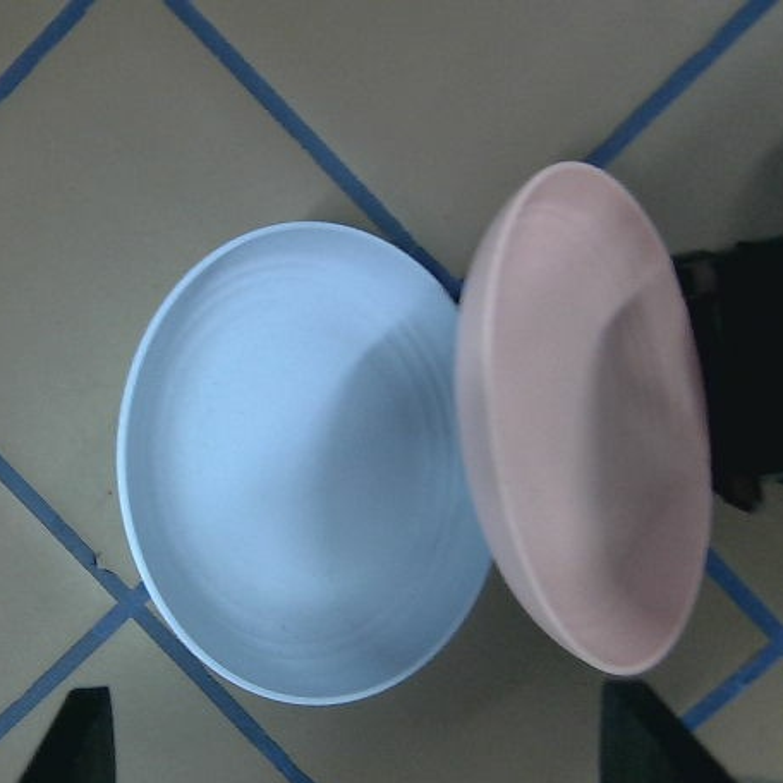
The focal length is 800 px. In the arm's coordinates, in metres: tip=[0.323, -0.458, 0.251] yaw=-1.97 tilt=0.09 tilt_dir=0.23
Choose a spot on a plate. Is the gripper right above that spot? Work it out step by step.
Plate: at (306, 540)
Going straight down, the gripper lands at: (343, 515)
Offset right in the image ~ -0.017 m
Offset up in the image ~ -0.011 m
Image right, in the arm's axes = (cos(yaw), sin(yaw)) = (cos(-1.97), sin(-1.97)) = (-0.389, -0.921)
Image up, in the arm's axes = (-sin(yaw), cos(yaw)) = (0.921, -0.389)
Move = offset right * image right + offset up * image up = -0.017 * (-0.389, -0.921) + (-0.011) * (0.921, -0.389) = (-0.004, 0.020) m
Target = tip + move = (0.323, -0.458) + (-0.004, 0.020) = (0.319, -0.438) m
Distance to move = sqrt((-0.004)**2 + 0.020**2) = 0.02040 m
Lined up (within 0.02 m)? 0.02040 >= 0.02, so no
